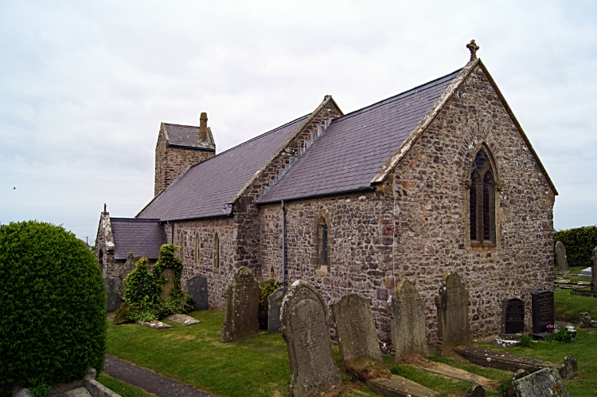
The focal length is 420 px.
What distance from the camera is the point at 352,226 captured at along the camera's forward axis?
11547 mm

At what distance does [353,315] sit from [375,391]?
1.53m

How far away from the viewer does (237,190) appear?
61.2 ft

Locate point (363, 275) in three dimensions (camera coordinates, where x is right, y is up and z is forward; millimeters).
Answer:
(1717, -2033, 11102)

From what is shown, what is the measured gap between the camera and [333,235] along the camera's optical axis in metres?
12.2

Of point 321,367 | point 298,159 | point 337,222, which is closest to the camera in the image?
point 321,367

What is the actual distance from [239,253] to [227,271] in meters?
1.41

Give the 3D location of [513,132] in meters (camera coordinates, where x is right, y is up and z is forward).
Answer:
(7.04, 2.16, 13.77)

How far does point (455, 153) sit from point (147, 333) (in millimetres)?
10822

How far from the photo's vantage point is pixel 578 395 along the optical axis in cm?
730

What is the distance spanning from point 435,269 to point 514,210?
4252 mm

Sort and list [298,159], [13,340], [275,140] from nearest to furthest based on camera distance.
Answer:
1. [13,340]
2. [298,159]
3. [275,140]

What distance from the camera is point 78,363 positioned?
23.6ft

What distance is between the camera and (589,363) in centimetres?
912

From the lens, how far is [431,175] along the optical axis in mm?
11508

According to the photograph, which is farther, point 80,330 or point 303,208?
point 303,208

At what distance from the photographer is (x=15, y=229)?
7.45m

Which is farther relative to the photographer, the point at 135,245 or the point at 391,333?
the point at 135,245

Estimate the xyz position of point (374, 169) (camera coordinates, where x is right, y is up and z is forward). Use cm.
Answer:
(210, 80, 1159)

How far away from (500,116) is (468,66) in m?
2.03

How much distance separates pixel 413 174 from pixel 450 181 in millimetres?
1458

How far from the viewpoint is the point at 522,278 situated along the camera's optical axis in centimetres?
1347

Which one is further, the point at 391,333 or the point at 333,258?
the point at 333,258
